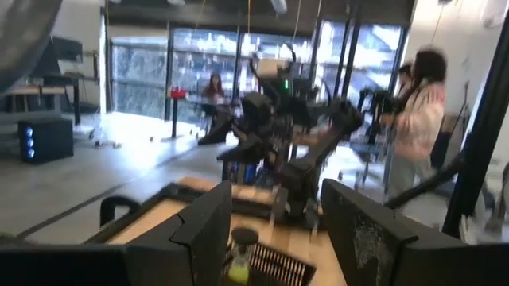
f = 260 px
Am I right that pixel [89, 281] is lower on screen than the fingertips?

Yes.

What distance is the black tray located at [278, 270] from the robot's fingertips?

My estimate: 41.1 centimeters.

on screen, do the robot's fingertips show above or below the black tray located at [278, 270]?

The robot's fingertips appear above the black tray located at [278, 270] in the image.

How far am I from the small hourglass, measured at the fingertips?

It's 33.7 centimeters.

